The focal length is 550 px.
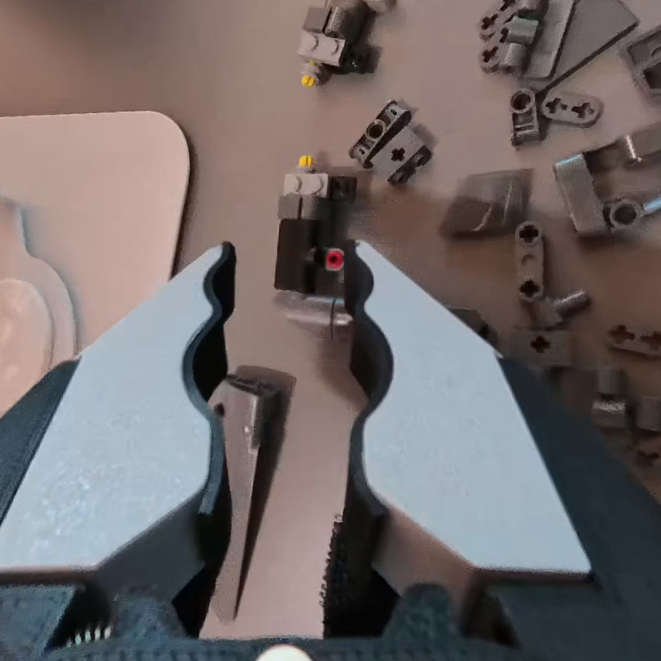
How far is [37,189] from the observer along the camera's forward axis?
9.98 inches

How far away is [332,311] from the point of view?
179 millimetres

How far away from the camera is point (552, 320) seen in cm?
15.7

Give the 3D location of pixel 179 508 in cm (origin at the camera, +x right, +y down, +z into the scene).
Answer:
(-1.9, 2.2, 6.9)

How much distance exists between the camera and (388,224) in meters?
0.186

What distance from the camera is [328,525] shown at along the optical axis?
0.187 m

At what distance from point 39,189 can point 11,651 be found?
0.249m

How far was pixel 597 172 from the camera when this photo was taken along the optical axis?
0.159 m

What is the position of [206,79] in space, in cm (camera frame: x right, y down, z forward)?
(-5.3, -10.6, 22.1)

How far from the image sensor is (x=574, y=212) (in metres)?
0.152

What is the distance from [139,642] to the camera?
0.171 ft

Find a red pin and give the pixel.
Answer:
(336, 260)
